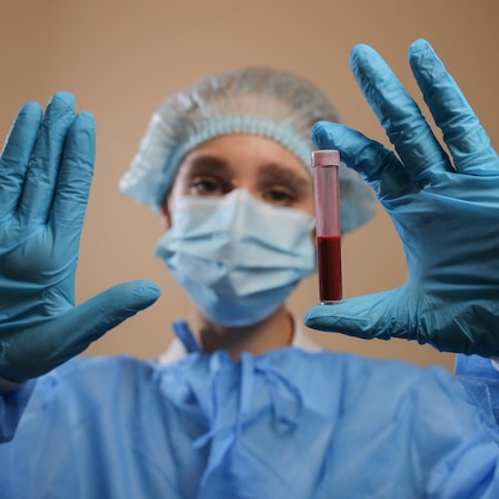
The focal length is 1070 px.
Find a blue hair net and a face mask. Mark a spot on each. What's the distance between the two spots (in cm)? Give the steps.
Blue hair net: pixel (239, 115), depth ≈ 93.6 cm
Face mask: pixel (237, 255), depth ≈ 86.0 cm
Difference across the image ≈ 12.2 cm
Depth difference = 93.6 - 86.0 = 7.6 cm
Total distance = sqrt(difference across the image^2 + depth difference^2) = sqrt(12.2^2 + 7.6^2) = 14.4 cm
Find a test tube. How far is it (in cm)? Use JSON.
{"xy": [328, 224], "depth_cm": 65.4}
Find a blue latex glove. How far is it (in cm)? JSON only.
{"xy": [461, 218], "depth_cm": 62.9}
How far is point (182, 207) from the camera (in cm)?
90.4
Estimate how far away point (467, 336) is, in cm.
63.1
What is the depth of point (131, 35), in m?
1.174
